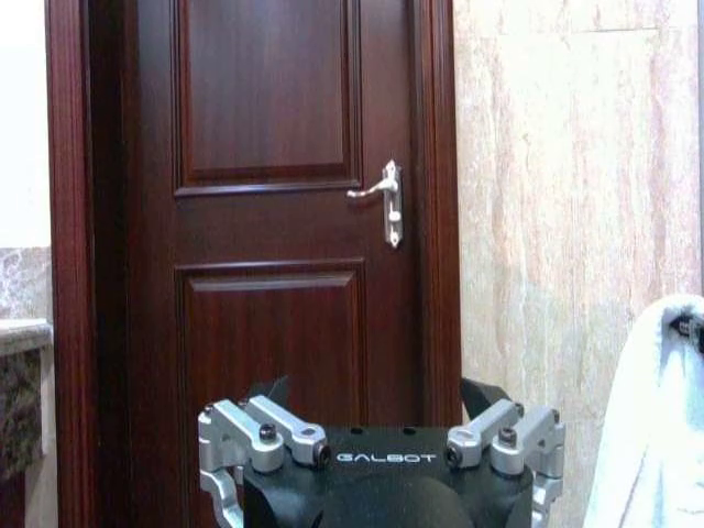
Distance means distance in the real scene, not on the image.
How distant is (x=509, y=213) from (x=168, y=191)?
0.762 meters

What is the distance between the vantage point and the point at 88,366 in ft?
2.421

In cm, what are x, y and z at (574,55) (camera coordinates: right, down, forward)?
(45.1, -33.0, 73.3)

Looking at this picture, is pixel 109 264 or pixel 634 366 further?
pixel 109 264

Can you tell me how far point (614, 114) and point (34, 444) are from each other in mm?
1272

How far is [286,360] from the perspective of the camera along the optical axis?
0.841 metres

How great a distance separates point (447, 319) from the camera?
715mm

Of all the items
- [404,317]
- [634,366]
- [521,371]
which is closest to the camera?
[634,366]

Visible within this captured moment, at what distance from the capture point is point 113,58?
81.4cm

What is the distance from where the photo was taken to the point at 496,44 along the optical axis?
739mm

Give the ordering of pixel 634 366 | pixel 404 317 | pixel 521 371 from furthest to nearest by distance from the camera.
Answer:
pixel 404 317, pixel 521 371, pixel 634 366

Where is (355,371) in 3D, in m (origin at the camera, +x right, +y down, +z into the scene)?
(0.001, 0.177, 0.836)

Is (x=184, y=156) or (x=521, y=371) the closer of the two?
(x=521, y=371)

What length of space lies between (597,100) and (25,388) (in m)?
1.205

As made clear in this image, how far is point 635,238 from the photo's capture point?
71.9 centimetres

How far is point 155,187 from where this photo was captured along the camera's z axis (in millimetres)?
842

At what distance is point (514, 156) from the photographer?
28.85 inches

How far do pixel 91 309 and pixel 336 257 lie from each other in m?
0.515

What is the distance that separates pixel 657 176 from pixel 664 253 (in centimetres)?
11.7

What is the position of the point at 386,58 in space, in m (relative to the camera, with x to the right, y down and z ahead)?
(0.073, -0.368, 0.836)

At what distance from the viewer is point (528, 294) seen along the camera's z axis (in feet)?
2.382

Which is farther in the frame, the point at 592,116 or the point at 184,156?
the point at 184,156

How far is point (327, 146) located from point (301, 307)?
0.941 feet
